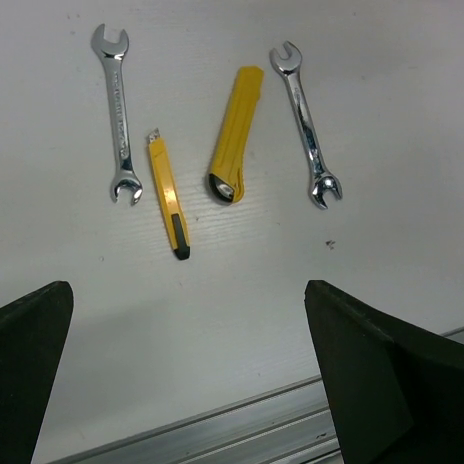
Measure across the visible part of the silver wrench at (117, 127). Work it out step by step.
Real size ≈ 12.0 cm
Endpoints: (109, 41), (123, 188)
Size in the image = √((123 − 109)² + (188 − 41)²) = 148 px
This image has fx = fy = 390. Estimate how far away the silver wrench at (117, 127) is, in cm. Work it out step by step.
Distance from the camera = focal length × real size ÷ size in the image = 390 × 12.0 ÷ 148 = 31.6 cm
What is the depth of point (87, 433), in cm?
30.1
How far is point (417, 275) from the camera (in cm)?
38.2
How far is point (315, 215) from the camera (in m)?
0.356
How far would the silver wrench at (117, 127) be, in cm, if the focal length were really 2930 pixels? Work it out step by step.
Distance from the camera = focal length × real size ÷ size in the image = 2930 × 12.0 ÷ 148 = 237.6 cm
